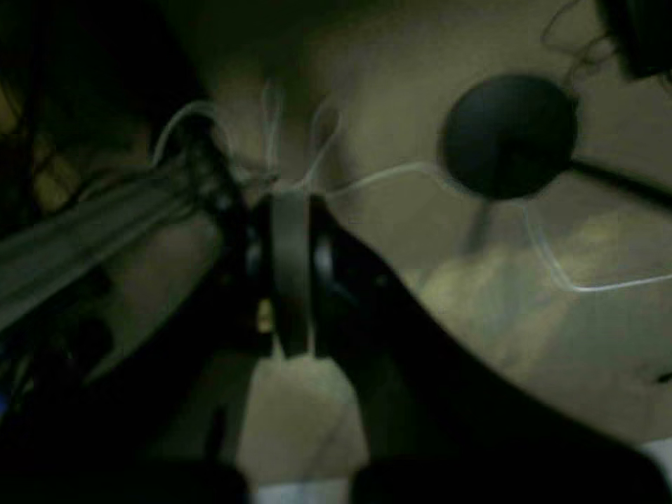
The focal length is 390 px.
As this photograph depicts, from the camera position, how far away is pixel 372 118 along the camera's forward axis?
613 mm

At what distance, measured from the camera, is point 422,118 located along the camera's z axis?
2.005 ft

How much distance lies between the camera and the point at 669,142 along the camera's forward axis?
0.623 m

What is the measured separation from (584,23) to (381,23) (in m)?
0.278

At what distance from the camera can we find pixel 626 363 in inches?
31.11

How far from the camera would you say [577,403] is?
2.743ft

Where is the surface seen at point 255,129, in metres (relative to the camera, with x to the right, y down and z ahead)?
(-0.134, -0.200, 0.622)

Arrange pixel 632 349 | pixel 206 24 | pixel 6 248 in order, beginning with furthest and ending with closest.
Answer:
pixel 632 349, pixel 206 24, pixel 6 248

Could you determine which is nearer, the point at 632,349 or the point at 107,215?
the point at 107,215

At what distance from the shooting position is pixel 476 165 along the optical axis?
0.644 meters

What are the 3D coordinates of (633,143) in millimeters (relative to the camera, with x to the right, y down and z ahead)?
(454, -166, 626)

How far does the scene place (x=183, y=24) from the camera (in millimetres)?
560

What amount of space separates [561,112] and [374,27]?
30.7 cm

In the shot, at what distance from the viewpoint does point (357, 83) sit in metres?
0.592

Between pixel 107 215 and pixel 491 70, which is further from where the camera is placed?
pixel 491 70

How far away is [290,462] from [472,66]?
843 millimetres

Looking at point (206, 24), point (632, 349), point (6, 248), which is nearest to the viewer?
point (6, 248)

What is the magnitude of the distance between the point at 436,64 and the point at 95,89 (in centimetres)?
54.2

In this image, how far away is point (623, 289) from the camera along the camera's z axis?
0.725 m

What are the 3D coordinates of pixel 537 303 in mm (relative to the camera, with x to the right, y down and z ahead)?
(370, 96, 744)

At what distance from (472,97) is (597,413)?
709mm

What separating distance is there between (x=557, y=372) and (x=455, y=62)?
24.62 inches

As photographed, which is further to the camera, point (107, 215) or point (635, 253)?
point (635, 253)
